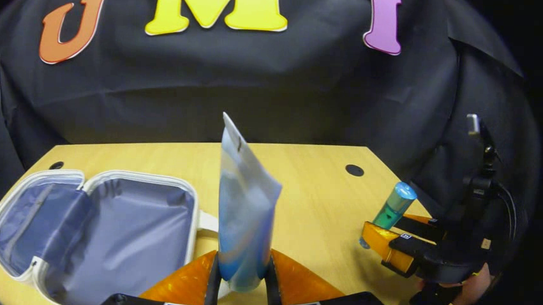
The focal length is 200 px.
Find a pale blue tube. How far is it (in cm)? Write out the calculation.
Location: (245, 201)
Edges: (218, 202), (276, 205)
Size in pixels = √((276 − 218)² + (205 − 202)²) = 58 px
Actual size ≈ 2.8 cm
Depth = focal length × actual size / size in pixels = 200 × 2.8 / 58 = 9.7 cm
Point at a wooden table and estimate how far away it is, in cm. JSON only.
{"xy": [312, 189], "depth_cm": 42.3}
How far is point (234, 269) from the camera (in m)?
0.105
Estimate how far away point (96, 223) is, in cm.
25.8
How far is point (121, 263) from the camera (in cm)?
22.3
